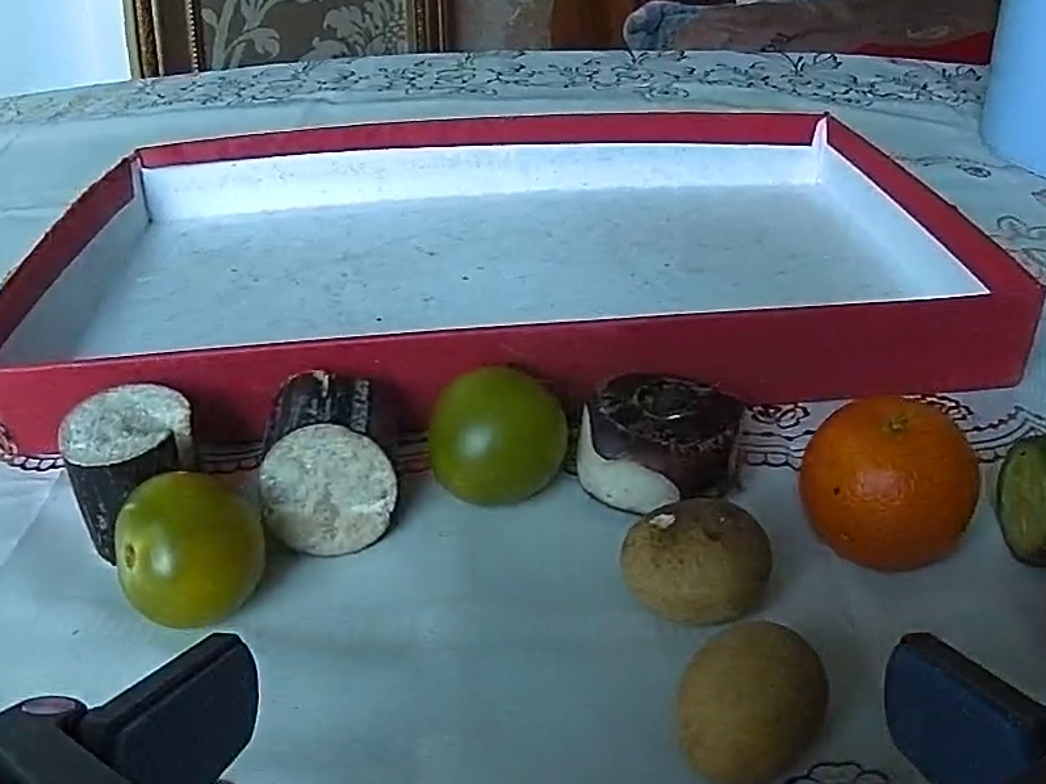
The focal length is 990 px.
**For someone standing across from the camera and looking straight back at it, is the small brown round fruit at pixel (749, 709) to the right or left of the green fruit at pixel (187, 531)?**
left

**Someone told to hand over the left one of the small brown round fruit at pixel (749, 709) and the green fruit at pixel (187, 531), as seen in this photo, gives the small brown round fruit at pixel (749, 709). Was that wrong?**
yes

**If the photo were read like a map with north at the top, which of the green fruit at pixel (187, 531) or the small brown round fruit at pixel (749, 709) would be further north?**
the green fruit

